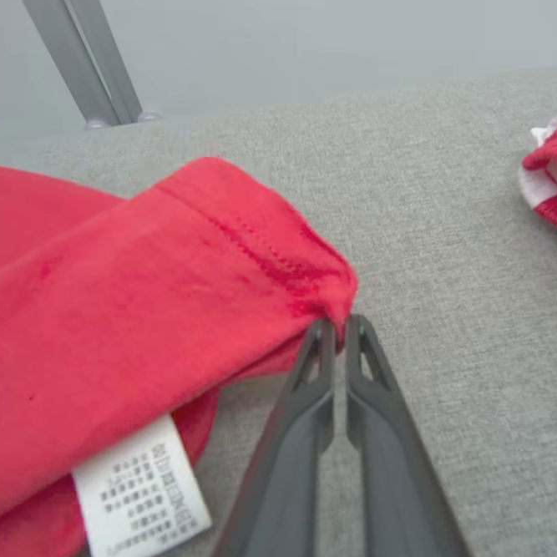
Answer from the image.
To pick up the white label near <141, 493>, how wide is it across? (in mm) Around 26 mm.
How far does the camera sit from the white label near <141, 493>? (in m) Around 0.092 m.
